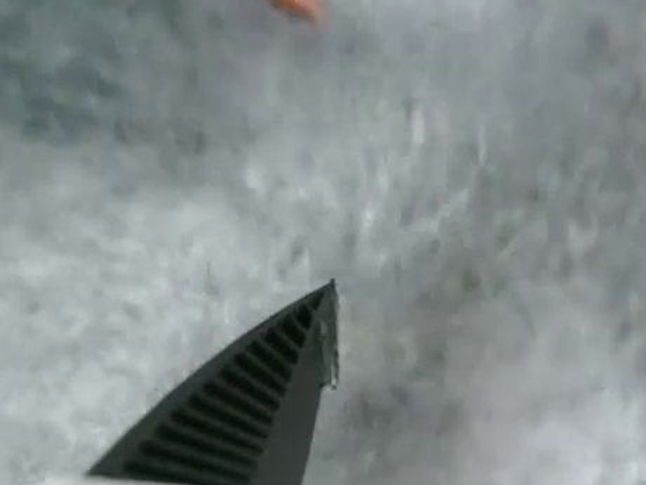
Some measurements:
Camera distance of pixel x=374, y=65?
Maybe 15.9 cm.
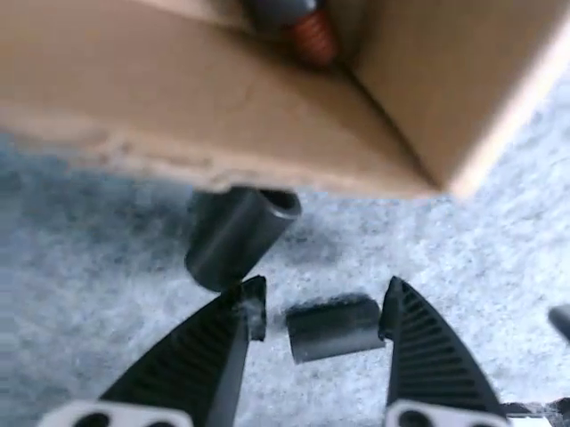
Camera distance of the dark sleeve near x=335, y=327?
Maybe 14.0 cm.
